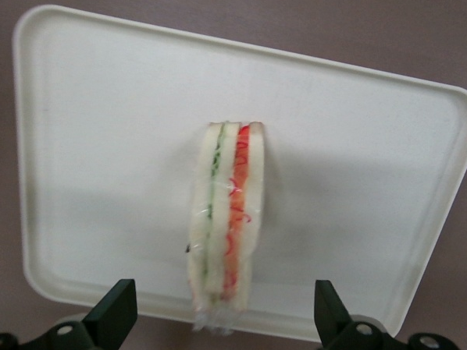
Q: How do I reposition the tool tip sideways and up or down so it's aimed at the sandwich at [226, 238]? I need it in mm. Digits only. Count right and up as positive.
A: -4, 11
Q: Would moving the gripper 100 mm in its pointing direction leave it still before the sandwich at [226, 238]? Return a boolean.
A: false
